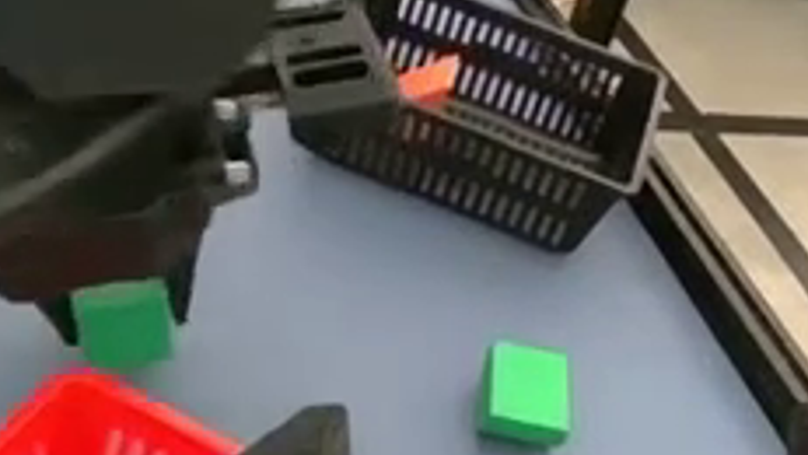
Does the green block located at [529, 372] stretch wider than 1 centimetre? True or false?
true
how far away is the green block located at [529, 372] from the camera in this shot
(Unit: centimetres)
40.6
